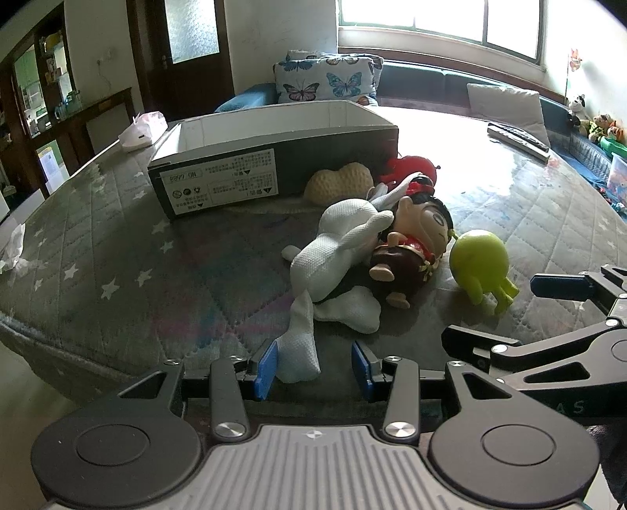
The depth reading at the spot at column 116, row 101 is 64.9 inches.
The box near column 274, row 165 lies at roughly 11.0 inches from the camera.
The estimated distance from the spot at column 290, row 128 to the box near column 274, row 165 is 7.7 inches.
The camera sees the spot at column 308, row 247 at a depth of 7.7 inches.
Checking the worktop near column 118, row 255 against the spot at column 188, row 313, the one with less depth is the spot at column 188, row 313.
